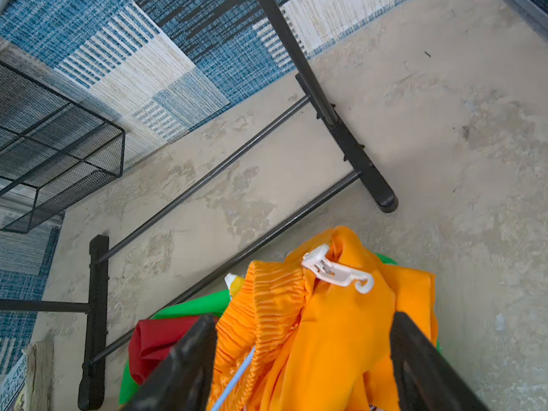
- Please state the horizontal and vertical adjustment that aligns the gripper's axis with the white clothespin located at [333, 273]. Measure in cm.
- 2 cm to the right, 6 cm down
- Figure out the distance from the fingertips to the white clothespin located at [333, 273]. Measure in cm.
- about 11 cm
